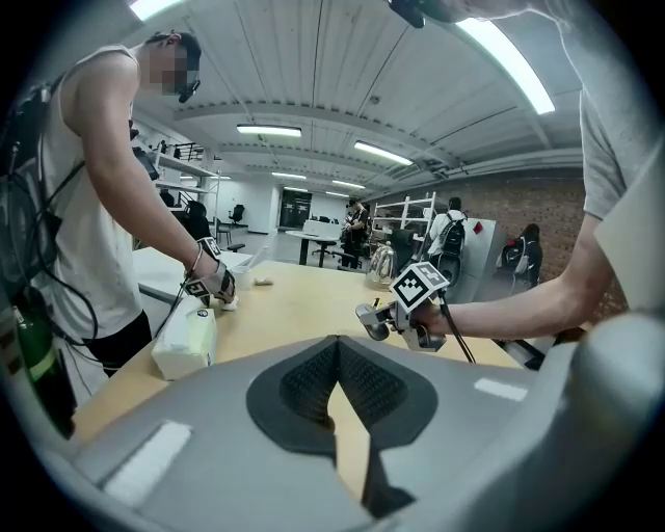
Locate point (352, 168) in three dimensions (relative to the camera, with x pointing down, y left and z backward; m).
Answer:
(-2.719, -0.531, -4.198)

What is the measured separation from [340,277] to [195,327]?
2.241 feet

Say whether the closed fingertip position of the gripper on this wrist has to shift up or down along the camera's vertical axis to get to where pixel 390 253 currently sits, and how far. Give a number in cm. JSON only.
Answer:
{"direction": "up", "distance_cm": 9.4}

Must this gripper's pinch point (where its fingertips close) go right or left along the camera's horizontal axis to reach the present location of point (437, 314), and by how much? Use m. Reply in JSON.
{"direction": "right", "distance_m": 0.179}

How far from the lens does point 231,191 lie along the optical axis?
4835mm

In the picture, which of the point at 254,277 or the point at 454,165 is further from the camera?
the point at 454,165

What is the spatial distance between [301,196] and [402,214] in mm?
3198

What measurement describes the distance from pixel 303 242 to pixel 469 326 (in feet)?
8.599

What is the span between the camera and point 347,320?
473mm

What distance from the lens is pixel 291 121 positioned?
2.216 metres

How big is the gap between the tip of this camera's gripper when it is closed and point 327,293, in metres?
0.532

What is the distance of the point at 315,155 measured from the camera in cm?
366.1

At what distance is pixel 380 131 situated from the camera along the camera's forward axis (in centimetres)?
208.5

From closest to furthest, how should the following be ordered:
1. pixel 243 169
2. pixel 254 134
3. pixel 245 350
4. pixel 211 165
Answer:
pixel 245 350, pixel 254 134, pixel 211 165, pixel 243 169

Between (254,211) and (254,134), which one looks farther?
(254,211)

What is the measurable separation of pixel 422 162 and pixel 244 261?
12.804 ft

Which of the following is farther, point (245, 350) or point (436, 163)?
point (436, 163)

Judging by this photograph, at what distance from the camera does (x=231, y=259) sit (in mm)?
802

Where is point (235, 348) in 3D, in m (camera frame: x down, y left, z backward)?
(0.192, 0.217, -0.284)

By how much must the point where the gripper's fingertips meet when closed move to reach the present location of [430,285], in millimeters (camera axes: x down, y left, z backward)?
(-13, -154, -130)

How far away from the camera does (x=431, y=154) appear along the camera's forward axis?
7.438 ft

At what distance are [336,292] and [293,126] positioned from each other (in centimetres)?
335.2

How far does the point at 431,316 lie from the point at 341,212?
512.6 centimetres

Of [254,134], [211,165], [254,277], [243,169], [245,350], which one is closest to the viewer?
[245,350]

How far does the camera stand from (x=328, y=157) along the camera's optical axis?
3.721 meters

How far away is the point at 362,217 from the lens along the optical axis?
8.910 feet

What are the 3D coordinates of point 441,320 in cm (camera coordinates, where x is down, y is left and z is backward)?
(10.7, -19.2, -24.2)
